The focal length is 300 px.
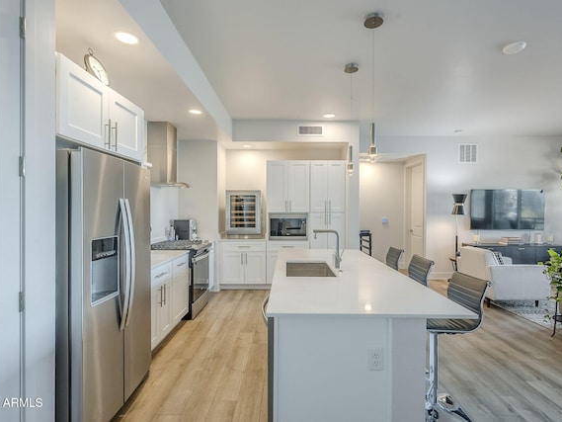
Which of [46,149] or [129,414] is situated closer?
[46,149]

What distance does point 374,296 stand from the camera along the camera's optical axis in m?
1.81

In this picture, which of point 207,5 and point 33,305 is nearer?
point 33,305

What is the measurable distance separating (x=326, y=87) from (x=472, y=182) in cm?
424

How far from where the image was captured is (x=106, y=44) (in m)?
2.25

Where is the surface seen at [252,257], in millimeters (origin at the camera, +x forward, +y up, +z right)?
(5302, -813, -494)

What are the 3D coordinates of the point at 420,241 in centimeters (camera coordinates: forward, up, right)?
(650, -67, 304)

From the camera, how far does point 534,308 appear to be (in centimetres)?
422

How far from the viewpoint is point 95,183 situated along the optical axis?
5.58 ft

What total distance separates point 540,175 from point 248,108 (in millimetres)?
6054

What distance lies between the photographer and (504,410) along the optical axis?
2.09 m

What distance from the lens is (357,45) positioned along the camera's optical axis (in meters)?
2.81

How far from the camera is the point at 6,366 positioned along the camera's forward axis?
3.99 ft

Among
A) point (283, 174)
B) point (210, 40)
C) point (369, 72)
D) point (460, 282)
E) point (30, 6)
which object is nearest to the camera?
point (30, 6)

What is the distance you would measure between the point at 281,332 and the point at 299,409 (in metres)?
0.42

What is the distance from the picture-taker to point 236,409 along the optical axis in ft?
7.02

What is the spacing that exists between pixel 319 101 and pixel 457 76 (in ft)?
5.59

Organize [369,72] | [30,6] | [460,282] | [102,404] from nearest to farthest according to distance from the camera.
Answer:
[30,6] → [102,404] → [460,282] → [369,72]

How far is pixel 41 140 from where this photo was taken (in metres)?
1.38

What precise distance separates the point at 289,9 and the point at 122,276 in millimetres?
2270

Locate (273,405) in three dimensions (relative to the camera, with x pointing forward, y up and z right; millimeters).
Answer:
(1615, -1039, -40)

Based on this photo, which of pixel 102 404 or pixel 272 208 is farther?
pixel 272 208

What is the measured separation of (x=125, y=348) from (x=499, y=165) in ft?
23.3
